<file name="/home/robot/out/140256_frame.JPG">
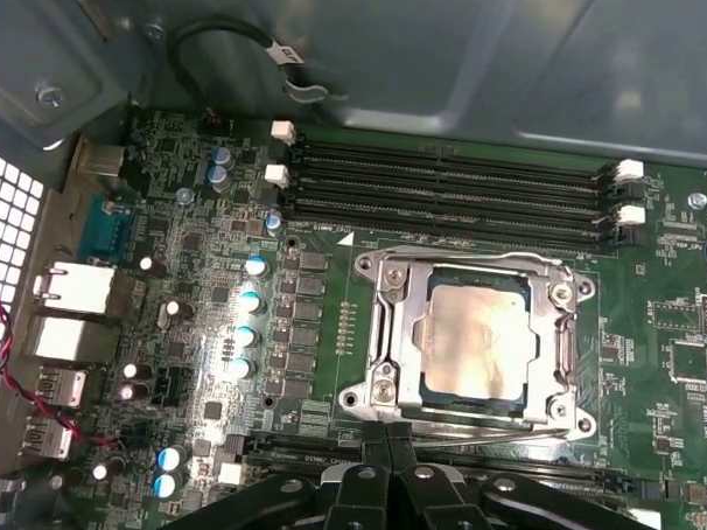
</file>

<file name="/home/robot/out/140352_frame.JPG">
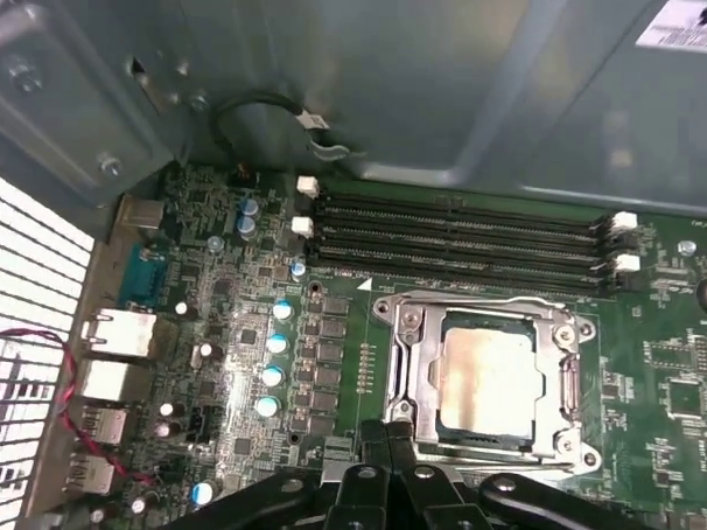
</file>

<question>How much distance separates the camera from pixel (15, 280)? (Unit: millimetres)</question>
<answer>141</answer>
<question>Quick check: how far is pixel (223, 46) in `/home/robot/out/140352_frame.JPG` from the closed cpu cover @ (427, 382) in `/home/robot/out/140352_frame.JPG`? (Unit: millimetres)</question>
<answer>151</answer>
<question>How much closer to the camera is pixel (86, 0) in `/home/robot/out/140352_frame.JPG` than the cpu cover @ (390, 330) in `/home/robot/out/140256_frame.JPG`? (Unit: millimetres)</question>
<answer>69</answer>
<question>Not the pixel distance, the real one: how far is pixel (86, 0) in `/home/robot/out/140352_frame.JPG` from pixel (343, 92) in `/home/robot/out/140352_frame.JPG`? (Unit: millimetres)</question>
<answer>86</answer>
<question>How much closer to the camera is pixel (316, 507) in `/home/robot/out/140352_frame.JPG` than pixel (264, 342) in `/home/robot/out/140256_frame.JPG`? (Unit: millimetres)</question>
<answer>79</answer>
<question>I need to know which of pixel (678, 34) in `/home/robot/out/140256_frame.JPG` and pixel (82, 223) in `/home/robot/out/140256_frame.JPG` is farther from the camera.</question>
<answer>pixel (82, 223) in `/home/robot/out/140256_frame.JPG`</answer>
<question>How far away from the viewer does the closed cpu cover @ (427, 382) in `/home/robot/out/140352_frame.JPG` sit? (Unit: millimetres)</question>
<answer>197</answer>
